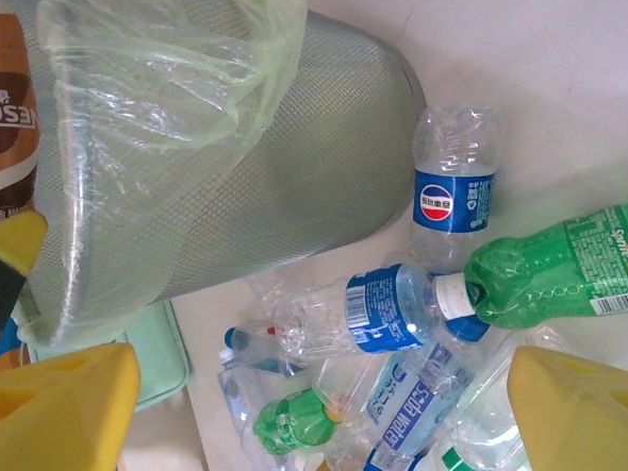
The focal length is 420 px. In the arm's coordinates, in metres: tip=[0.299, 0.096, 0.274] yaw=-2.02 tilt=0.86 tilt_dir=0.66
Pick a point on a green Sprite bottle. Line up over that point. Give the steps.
Green Sprite bottle: pixel (565, 274)
Spot straight below the gripper: (586, 246)
Gap right in the picture ≈ -0.008 m
Gap up in the picture ≈ -0.017 m
Picture right, in the arm's axes = (cos(yaw), sin(yaw)) = (cos(-2.02), sin(-2.02)) = (-0.434, -0.901)
Picture up, in the arm's axes = (-sin(yaw), cos(yaw)) = (0.901, -0.434)
Move = gap right × picture right + gap up × picture up = -0.008 × (-0.434, -0.901) + (-0.017) × (0.901, -0.434) = (-0.012, 0.015) m
Goal = tip + move = (0.299, 0.096) + (-0.012, 0.015) = (0.287, 0.111) m
Length of the move = √((-0.012)² + 0.015²) = 0.019 m
Lined up before the move (within 0.02 m)? 0.019 < 0.02, so yes
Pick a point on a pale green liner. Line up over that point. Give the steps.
Pale green liner: pixel (161, 46)
Spot straight below the gripper: (586, 246)
Gap right in the picture ≈ -0.108 m
Gap up in the picture ≈ 0.093 m
Picture right, in the arm's axes = (cos(yaw), sin(yaw)) = (cos(-2.02), sin(-2.02)) = (-0.434, -0.901)
Picture up, in the arm's axes = (-sin(yaw), cos(yaw)) = (0.901, -0.434)
Move = gap right × picture right + gap up × picture up = -0.108 × (-0.434, -0.901) + 0.093 × (0.901, -0.434) = (0.131, 0.057) m
Goal = tip + move = (0.299, 0.096) + (0.131, 0.057) = (0.430, 0.153) m
Length of the move = √(0.131² + 0.057²) = 0.143 m
Lined up before the move (within 0.02 m)? 0.143 ≥ 0.02, so no
